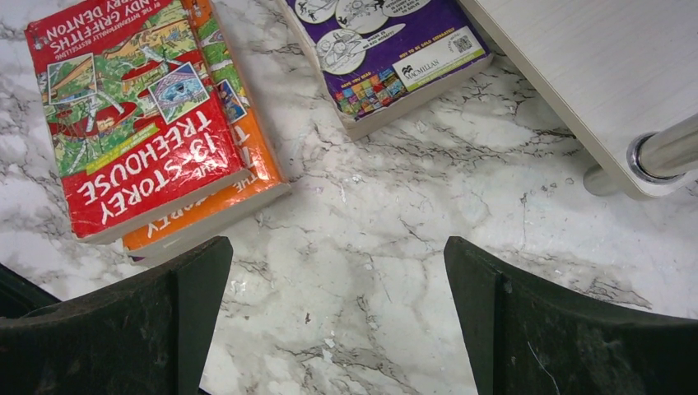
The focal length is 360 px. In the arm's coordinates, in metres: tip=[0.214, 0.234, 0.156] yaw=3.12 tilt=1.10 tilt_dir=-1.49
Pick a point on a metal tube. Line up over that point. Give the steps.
Metal tube: pixel (667, 155)
Where the gripper would land: (378, 258)
Error right in the image ~ 0.163 m
Error up in the image ~ 0.045 m
Image right, in the arm's axes = (cos(yaw), sin(yaw)) = (cos(3.12), sin(3.12)) = (-1.000, 0.022)
Image up, in the arm's axes = (-sin(yaw), cos(yaw)) = (-0.022, -1.000)
Move = error right * image right + error up * image up = 0.163 * (-1.000, 0.022) + 0.045 * (-0.022, -1.000) = (-0.164, -0.041) m
Goal = tip + move = (0.214, 0.234) + (-0.164, -0.041) = (0.050, 0.193) m
Length of the move = sqrt((-0.164)**2 + (-0.041)**2) = 0.169 m
Lined up to begin with (within 0.02 m)? 0.169 >= 0.02, so no
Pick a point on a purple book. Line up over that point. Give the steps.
Purple book: pixel (393, 44)
Where the gripper would land: (378, 258)
Error right in the image ~ 0.021 m
Error up in the image ~ 0.170 m
Image right, in the arm's axes = (cos(yaw), sin(yaw)) = (cos(3.12), sin(3.12)) = (-1.000, 0.022)
Image up, in the arm's axes = (-sin(yaw), cos(yaw)) = (-0.022, -1.000)
Move = error right * image right + error up * image up = 0.021 * (-1.000, 0.022) + 0.170 * (-0.022, -1.000) = (-0.025, -0.170) m
Goal = tip + move = (0.214, 0.234) + (-0.025, -0.170) = (0.189, 0.064) m
Length of the move = sqrt((-0.025)**2 + (-0.170)**2) = 0.172 m
Lined up to begin with (within 0.02 m)? 0.172 >= 0.02, so no
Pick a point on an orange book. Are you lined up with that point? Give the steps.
Orange book: pixel (180, 230)
Where the gripper would land: (378, 258)
Error right in the image ~ -0.143 m
Error up in the image ~ 0.021 m
Image right, in the arm's axes = (cos(yaw), sin(yaw)) = (cos(3.12), sin(3.12)) = (-1.000, 0.022)
Image up, in the arm's axes = (-sin(yaw), cos(yaw)) = (-0.022, -1.000)
Move = error right * image right + error up * image up = -0.143 * (-1.000, 0.022) + 0.021 * (-0.022, -1.000) = (0.143, -0.024) m
Goal = tip + move = (0.214, 0.234) + (0.143, -0.024) = (0.357, 0.210) m
Length of the move = sqrt(0.143**2 + (-0.024)**2) = 0.145 m
Lined up (within 0.02 m)? 0.145 >= 0.02, so no
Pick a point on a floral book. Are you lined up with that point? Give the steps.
Floral book: pixel (149, 155)
Where the gripper would land: (378, 258)
Error right in the image ~ -0.160 m
Error up in the image ~ 0.076 m
Image right, in the arm's axes = (cos(yaw), sin(yaw)) = (cos(3.12), sin(3.12)) = (-1.000, 0.022)
Image up, in the arm's axes = (-sin(yaw), cos(yaw)) = (-0.022, -1.000)
Move = error right * image right + error up * image up = -0.160 * (-1.000, 0.022) + 0.076 * (-0.022, -1.000) = (0.158, -0.080) m
Goal = tip + move = (0.214, 0.234) + (0.158, -0.080) = (0.372, 0.154) m
Length of the move = sqrt(0.158**2 + (-0.080)**2) = 0.177 m
Lined up (within 0.02 m)? 0.177 >= 0.02, so no
